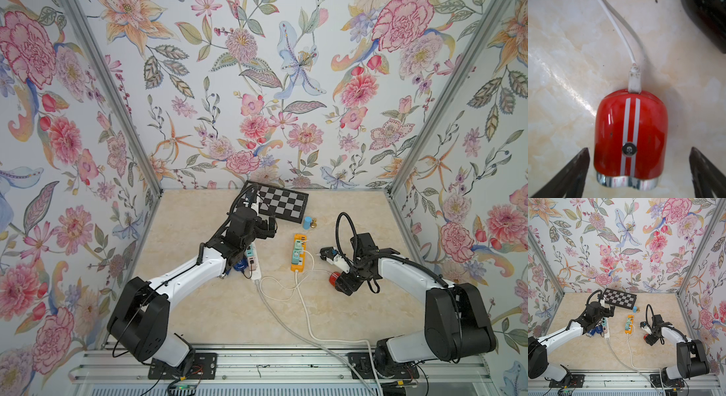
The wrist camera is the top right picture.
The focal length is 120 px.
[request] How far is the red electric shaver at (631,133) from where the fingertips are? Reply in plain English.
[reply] The separation between the fingertips and the red electric shaver at (631,133) measures 29 millimetres.
